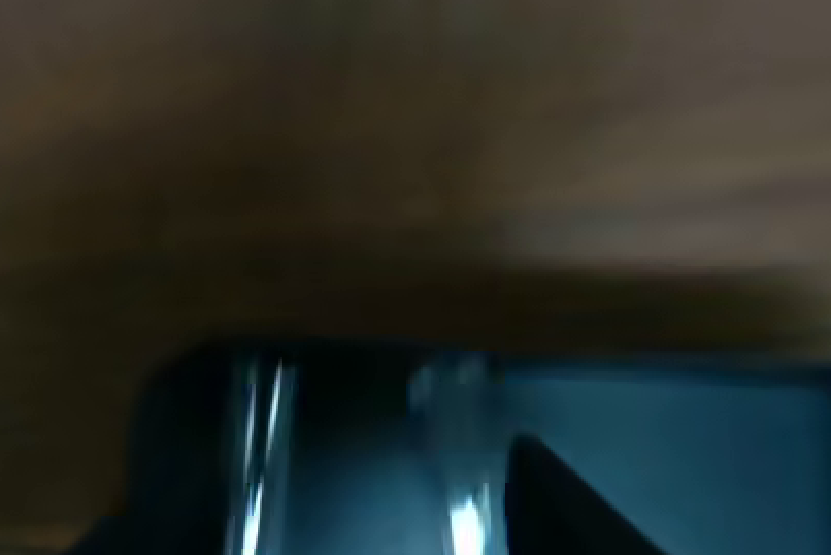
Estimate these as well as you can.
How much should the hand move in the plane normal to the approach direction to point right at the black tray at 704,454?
Right 87 mm, then down 54 mm.
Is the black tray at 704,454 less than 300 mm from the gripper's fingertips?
Yes.
